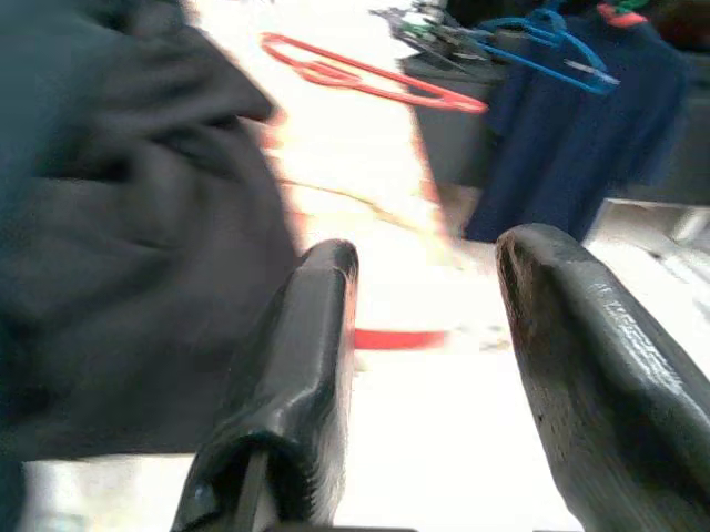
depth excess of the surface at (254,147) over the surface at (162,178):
2 inches
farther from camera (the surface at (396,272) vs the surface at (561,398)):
The surface at (396,272)
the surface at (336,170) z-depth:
12 inches
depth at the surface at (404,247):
10 inches
